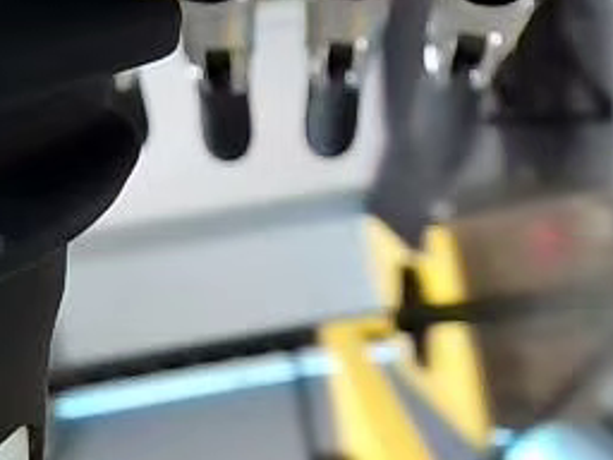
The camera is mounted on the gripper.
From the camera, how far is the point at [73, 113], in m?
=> 0.066m.
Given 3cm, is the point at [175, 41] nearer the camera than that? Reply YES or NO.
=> NO.
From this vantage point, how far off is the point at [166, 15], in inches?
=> 2.6in.
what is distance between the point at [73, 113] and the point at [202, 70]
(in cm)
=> 10.1cm.
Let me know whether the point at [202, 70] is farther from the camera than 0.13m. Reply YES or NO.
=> YES.
